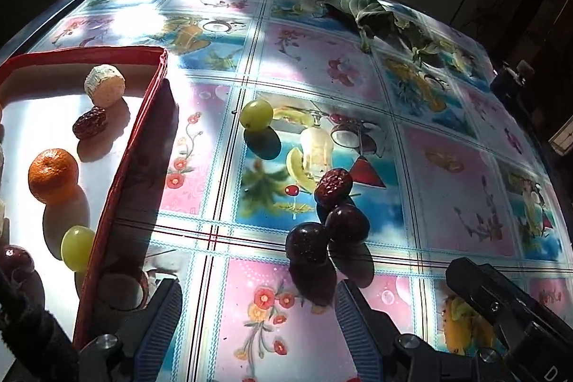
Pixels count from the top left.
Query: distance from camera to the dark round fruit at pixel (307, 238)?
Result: Approximately 15.9 centimeters.
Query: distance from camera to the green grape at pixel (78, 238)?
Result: Approximately 13.5 centimeters.
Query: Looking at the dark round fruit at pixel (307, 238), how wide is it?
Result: Best guess: 2.3 centimeters.
